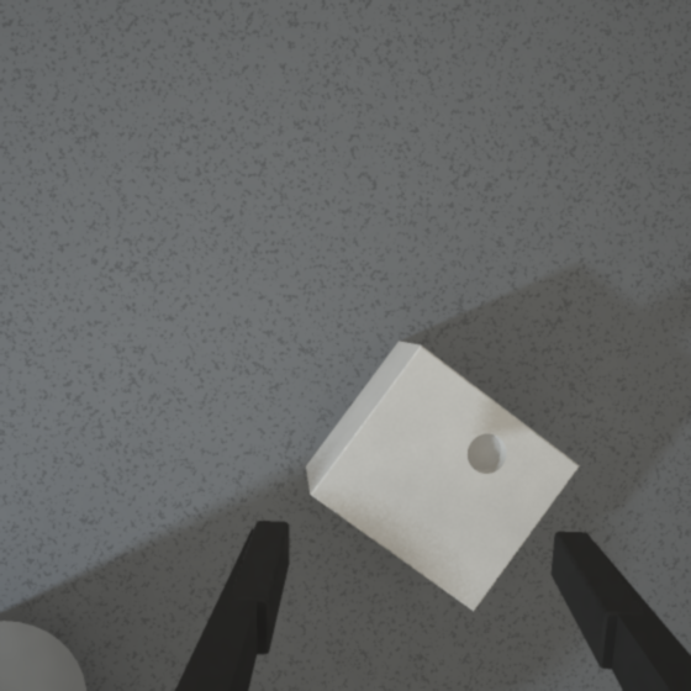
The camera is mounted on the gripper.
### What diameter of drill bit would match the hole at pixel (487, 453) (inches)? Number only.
0.5

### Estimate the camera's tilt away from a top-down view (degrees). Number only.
6

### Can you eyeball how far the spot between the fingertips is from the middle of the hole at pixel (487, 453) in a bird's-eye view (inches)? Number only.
1.3

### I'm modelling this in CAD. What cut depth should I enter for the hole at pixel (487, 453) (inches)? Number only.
0.2

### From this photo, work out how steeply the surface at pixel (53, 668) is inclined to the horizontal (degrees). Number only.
83

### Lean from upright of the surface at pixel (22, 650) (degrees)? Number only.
7

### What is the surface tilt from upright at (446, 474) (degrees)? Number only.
90

